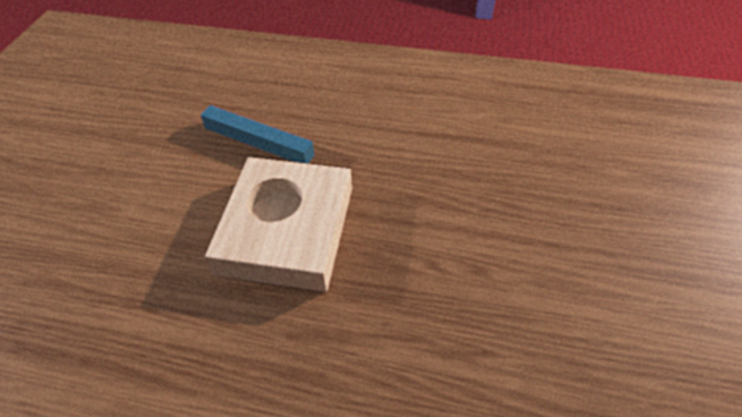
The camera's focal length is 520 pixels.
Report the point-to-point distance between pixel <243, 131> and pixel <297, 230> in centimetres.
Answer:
around 10.2 centimeters
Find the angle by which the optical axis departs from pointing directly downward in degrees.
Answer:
around 37 degrees
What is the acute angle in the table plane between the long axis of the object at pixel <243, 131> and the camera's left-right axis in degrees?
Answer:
around 26 degrees
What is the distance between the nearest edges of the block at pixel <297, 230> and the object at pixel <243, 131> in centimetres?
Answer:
around 1.5 centimeters
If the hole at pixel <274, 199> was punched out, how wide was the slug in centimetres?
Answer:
around 3.4 centimeters
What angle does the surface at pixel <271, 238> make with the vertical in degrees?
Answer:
around 90 degrees
